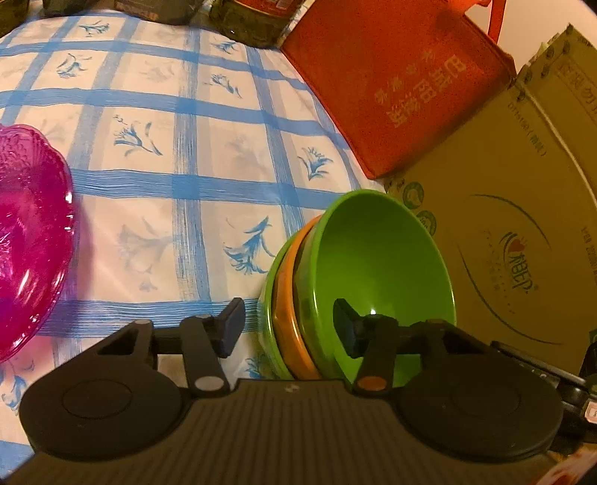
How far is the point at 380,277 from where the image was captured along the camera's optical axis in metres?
0.216

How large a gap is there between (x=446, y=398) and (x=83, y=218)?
0.248 m

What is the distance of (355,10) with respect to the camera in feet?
1.022

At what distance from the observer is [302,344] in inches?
5.11

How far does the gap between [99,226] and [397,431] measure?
0.231 meters

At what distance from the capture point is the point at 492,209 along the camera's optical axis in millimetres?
262

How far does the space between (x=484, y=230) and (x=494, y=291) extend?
74 mm

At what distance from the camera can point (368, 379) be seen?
62 mm

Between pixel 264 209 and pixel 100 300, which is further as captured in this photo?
pixel 264 209

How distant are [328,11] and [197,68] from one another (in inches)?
9.40

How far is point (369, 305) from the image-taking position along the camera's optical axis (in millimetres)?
213

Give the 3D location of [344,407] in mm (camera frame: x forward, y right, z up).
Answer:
(53, 12, -38)

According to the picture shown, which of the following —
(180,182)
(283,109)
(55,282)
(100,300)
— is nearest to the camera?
(55,282)

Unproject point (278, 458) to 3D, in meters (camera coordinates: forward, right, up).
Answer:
(0.039, -0.002, -0.041)

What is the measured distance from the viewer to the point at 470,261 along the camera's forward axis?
28.8 centimetres

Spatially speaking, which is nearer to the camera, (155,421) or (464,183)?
(155,421)

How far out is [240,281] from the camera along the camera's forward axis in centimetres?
23.3

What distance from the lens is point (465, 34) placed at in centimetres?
21.8

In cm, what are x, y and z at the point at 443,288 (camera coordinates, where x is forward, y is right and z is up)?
(20.2, 12.4, -4.3)

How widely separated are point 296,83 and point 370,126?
14.8cm

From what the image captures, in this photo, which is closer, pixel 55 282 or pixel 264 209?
pixel 55 282

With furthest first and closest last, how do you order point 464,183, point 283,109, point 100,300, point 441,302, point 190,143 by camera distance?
point 283,109
point 464,183
point 190,143
point 441,302
point 100,300

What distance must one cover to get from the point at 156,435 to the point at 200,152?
26.6 centimetres
